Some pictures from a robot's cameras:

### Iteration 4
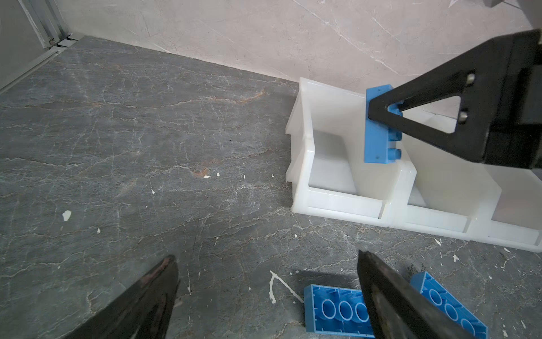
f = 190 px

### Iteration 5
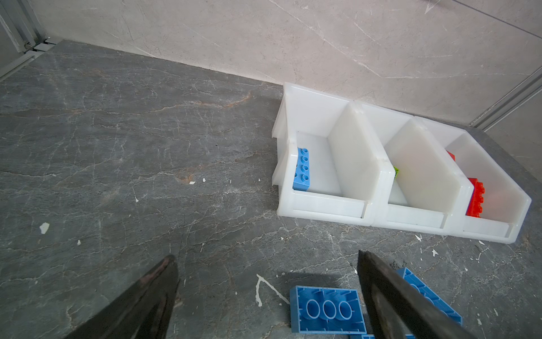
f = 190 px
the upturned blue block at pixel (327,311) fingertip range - 12.4cm

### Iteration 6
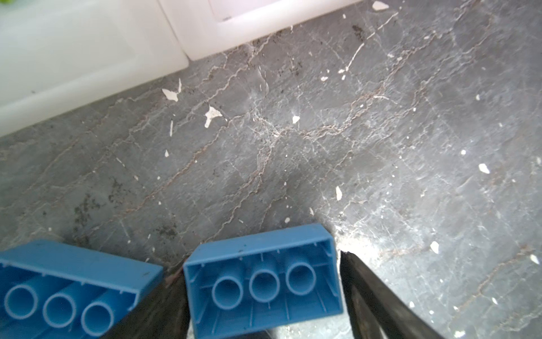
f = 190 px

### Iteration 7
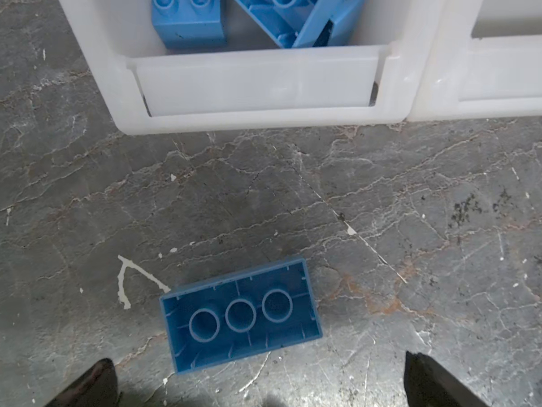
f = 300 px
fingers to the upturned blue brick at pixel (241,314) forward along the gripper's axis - 3.6cm
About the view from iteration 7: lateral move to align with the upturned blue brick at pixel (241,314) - 0.9cm left

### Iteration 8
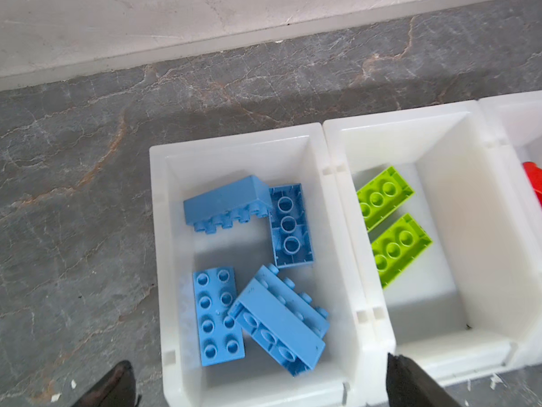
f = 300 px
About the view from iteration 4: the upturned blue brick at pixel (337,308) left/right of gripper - Right
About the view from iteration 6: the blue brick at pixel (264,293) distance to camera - 8.1cm
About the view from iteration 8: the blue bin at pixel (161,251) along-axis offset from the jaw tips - 9.2cm
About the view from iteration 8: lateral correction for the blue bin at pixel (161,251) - Left
